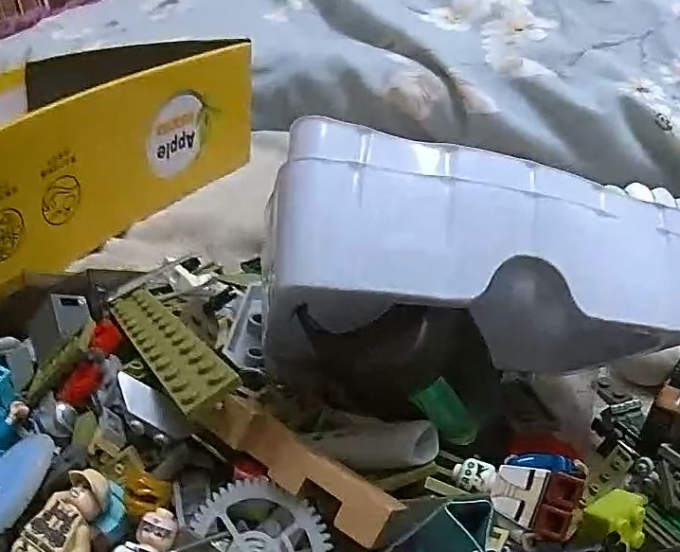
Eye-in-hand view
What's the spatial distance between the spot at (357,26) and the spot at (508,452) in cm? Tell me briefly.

Straight line: 49.4 centimeters.

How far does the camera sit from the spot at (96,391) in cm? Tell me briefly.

Close to 16.9 centimeters.

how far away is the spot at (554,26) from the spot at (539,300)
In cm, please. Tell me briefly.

About 42.2 centimeters apart.

